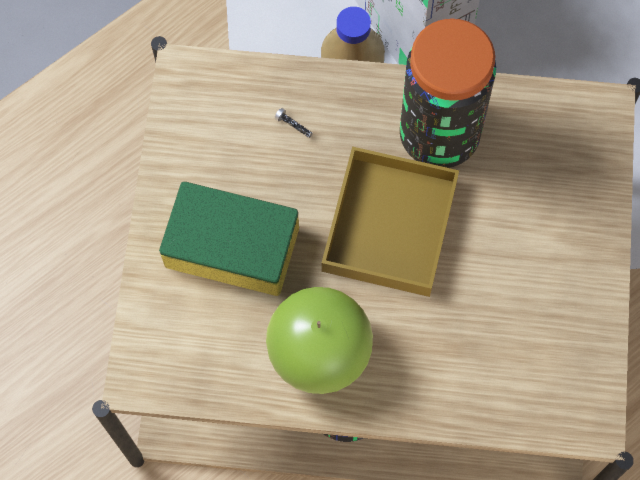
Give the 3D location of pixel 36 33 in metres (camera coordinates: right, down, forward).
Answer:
(-0.460, -0.335, 2.259)

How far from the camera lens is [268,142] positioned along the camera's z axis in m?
1.148

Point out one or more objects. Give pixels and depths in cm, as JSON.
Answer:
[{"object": "tray", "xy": [390, 221], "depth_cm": 112.0}, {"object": "sponge", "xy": [230, 238], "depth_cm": 107.9}]

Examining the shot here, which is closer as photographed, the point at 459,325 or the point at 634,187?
the point at 459,325

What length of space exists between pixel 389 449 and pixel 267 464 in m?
0.111

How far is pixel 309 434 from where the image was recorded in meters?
1.264

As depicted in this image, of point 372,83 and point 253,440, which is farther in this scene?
point 253,440

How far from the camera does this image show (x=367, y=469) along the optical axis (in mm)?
1253

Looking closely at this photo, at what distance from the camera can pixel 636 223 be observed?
134.4cm

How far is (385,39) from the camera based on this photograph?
139.9 centimetres

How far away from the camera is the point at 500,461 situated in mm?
1254

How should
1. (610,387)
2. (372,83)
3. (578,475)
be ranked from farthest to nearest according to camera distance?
1. (578,475)
2. (372,83)
3. (610,387)

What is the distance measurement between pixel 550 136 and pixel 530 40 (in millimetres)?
290

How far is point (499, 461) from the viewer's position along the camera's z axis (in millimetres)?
1254

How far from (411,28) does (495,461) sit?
407mm

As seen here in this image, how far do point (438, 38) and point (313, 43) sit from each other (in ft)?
1.333

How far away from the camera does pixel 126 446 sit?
3.878ft

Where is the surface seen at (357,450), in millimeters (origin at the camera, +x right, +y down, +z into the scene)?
(34, 190, 1259)
